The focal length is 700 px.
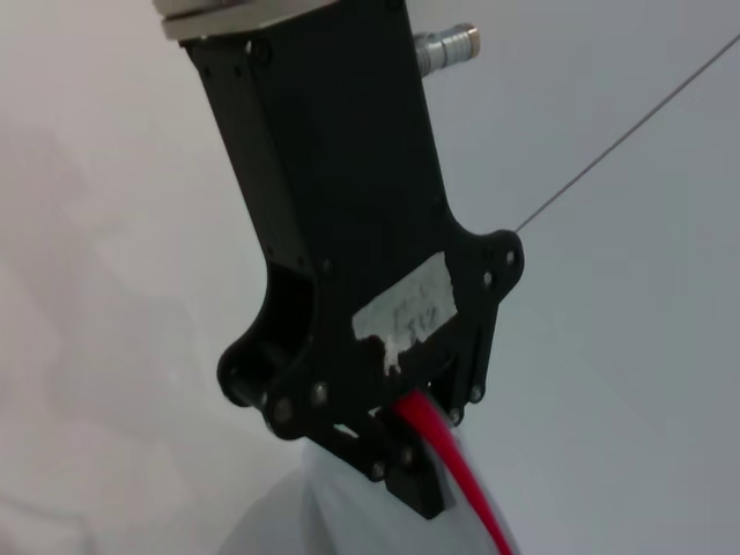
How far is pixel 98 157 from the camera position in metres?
0.294

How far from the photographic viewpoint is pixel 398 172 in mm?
136

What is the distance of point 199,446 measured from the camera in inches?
10.10

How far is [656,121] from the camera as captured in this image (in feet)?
1.268

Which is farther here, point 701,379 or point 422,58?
point 701,379

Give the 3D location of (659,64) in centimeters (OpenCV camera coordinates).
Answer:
(16.0, -12.2, 40.1)

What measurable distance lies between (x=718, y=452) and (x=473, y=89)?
218mm

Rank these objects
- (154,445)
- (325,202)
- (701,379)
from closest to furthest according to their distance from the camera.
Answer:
(325,202) < (154,445) < (701,379)

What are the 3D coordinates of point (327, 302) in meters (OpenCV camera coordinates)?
(-0.009, 0.004, 0.132)

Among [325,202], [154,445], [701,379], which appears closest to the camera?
[325,202]

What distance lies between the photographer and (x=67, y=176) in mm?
286

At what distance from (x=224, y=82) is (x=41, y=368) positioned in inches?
6.83

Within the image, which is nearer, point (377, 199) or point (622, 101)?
point (377, 199)

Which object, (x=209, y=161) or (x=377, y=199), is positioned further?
(x=209, y=161)

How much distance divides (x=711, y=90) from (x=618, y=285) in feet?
0.444

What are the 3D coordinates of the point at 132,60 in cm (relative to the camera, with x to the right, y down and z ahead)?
(-10.9, -9.7, 31.3)

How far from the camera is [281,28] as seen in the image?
0.375 ft

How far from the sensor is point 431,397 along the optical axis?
160 mm

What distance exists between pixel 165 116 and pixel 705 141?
0.279m

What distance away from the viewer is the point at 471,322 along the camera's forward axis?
0.158 metres

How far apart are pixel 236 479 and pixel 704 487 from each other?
0.669ft

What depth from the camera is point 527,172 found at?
368 millimetres

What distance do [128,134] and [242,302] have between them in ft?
0.294
